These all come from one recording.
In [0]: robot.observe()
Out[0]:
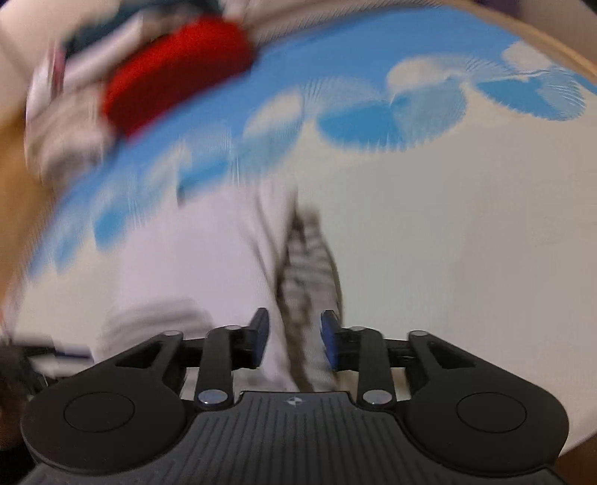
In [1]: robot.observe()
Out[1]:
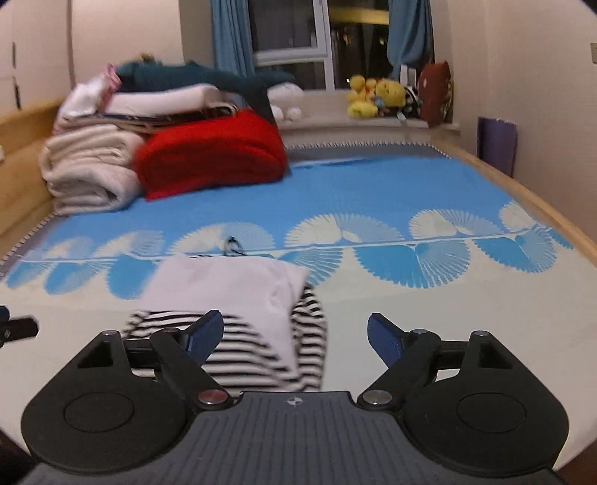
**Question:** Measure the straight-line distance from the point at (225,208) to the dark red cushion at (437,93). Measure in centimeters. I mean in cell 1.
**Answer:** Straight line: 124.2 centimeters.

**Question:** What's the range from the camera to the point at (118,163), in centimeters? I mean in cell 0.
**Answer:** Estimated at 84.1 centimeters.

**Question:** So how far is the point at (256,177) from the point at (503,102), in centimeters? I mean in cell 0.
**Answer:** Close to 43.5 centimeters.

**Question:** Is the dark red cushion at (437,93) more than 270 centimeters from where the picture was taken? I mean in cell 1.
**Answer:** Nope.

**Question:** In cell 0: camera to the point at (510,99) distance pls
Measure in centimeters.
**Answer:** Somewhere near 30.9 centimeters.

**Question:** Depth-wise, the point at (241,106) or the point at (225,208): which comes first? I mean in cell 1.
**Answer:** Pretty sure it's the point at (225,208).

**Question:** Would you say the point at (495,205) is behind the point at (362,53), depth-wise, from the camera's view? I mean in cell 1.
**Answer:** Nope.

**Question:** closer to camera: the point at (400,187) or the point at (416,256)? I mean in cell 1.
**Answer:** Looks like the point at (416,256).

